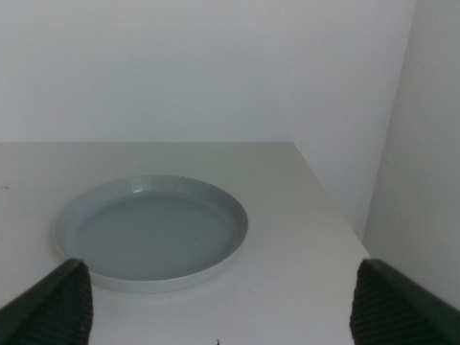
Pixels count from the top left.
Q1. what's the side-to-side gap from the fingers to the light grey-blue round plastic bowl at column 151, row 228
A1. 0.06 meters to the left

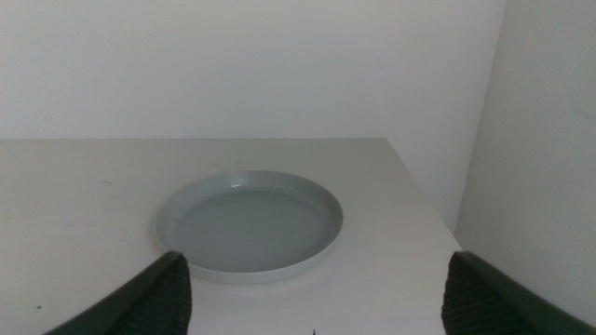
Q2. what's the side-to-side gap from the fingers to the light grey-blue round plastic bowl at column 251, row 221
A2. 0.05 meters to the left

